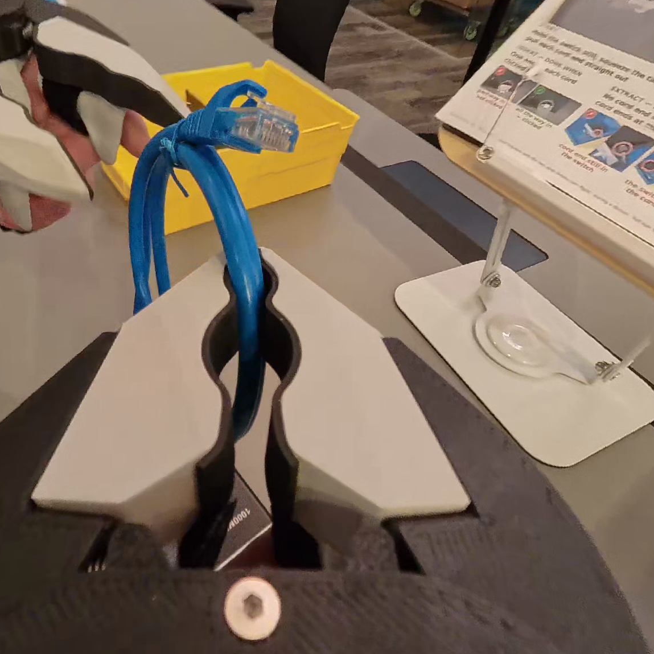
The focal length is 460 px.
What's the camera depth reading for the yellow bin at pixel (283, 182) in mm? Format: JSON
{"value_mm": 580}
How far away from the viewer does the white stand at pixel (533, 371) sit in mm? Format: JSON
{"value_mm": 481}
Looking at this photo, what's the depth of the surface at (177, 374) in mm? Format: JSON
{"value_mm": 83}
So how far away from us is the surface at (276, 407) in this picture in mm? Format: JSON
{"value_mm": 81}
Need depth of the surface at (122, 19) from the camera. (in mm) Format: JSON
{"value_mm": 1003}
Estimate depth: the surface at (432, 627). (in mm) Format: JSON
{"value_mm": 53}
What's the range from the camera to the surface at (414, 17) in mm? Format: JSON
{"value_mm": 3773}
